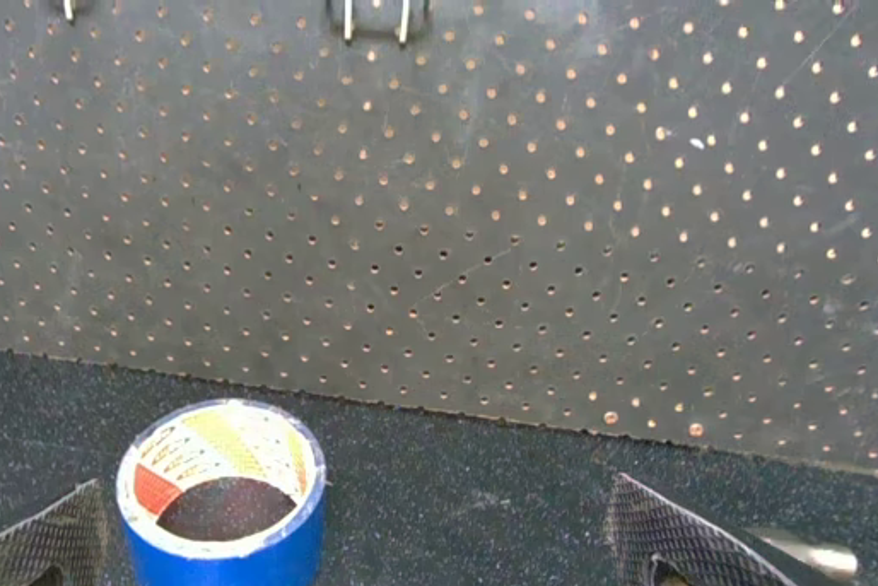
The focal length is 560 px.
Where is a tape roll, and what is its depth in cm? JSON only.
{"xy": [226, 460], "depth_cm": 30.2}
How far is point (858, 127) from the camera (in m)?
0.27
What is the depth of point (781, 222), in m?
0.29
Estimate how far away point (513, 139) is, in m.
0.29
